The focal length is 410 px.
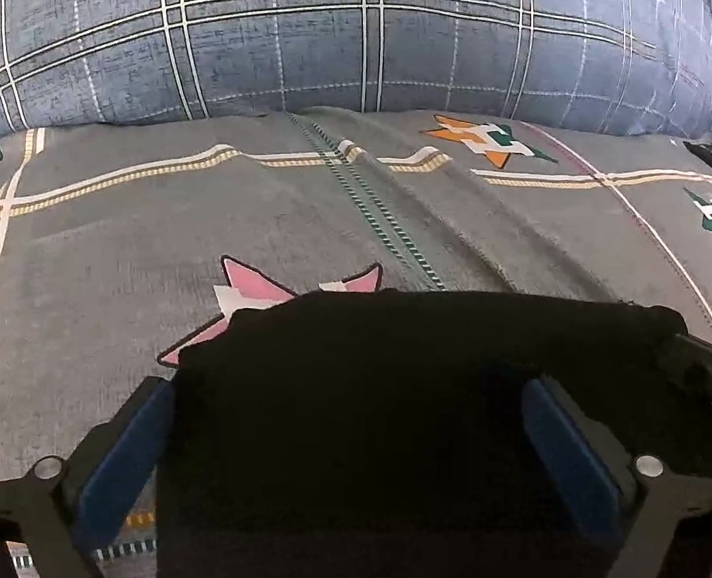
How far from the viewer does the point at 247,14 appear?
0.25 metres

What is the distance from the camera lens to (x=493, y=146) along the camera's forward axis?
0.30 m

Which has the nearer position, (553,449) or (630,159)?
(553,449)

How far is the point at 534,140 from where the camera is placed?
1.051ft

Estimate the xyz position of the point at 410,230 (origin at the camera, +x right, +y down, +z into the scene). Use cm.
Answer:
(2.9, -3.0, 20.9)

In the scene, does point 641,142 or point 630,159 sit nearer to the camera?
point 630,159

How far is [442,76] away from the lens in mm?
335

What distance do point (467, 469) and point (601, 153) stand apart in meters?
0.35

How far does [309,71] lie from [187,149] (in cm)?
12.9

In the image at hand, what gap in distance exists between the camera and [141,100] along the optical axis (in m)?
0.27

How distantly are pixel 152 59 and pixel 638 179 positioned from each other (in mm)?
431

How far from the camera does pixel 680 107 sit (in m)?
0.42

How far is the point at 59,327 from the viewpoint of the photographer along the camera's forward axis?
0.477 feet

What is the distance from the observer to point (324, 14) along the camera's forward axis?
0.27m

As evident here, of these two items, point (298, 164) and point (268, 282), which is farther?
point (298, 164)

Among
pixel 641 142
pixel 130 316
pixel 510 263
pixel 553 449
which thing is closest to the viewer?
pixel 553 449

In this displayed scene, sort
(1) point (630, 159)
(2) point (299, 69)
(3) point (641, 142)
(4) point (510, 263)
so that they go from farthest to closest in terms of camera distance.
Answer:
(3) point (641, 142)
(1) point (630, 159)
(2) point (299, 69)
(4) point (510, 263)

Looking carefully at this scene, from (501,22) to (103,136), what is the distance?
0.36 meters

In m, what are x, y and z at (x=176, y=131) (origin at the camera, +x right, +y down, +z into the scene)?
(-0.135, -0.117, 0.269)

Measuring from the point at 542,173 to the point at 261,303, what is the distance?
0.23m

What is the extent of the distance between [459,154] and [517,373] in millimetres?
195

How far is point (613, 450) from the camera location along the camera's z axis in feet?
0.24

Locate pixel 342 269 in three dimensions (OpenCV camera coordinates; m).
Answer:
(-0.006, -0.009, 0.187)
